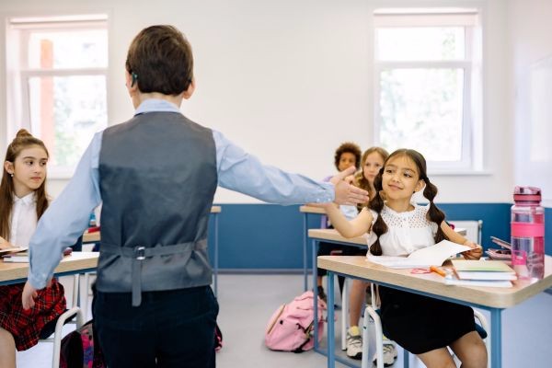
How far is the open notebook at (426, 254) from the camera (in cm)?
160.1
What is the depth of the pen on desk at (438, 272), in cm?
141.8
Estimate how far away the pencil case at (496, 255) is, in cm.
166.6
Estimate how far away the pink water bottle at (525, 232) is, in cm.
143.7
